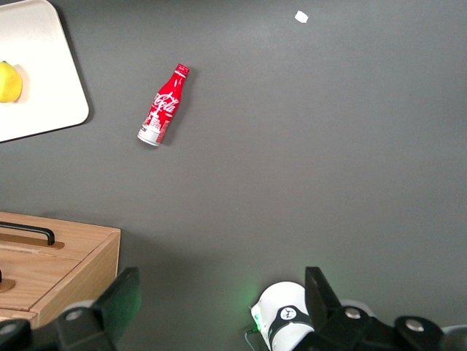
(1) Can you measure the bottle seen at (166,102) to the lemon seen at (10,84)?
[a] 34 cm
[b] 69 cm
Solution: [a]
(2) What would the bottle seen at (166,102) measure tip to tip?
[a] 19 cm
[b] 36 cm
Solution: [a]
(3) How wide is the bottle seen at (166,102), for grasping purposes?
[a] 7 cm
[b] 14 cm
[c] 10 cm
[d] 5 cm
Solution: [d]
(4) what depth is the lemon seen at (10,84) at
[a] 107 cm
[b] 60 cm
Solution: [b]
